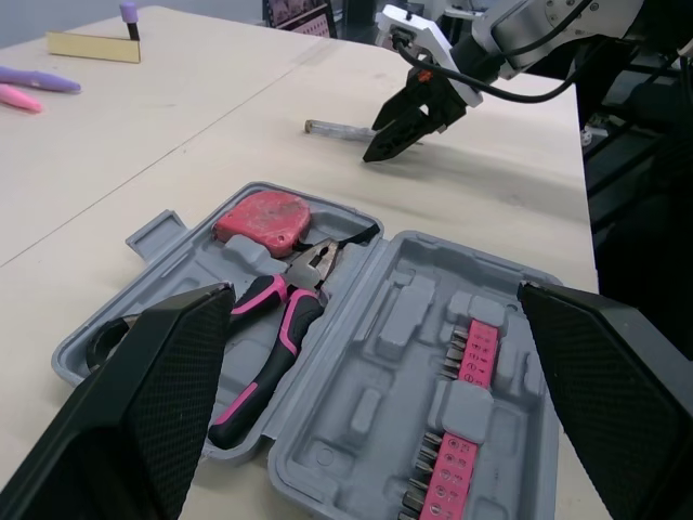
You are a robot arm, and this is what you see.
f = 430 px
[request] Which is more close to camera, pixel (42, 237) or pixel (159, 170)?
A) pixel (42, 237)
B) pixel (159, 170)
[reply] A
[request] Is the separation between pixel (450, 414) and the camera under 430 mm?
A) Yes
B) No
[reply] A
[request] I'd like to know which is nearer the camera: pixel (203, 342) or pixel (519, 50).
A) pixel (519, 50)
B) pixel (203, 342)
[reply] B
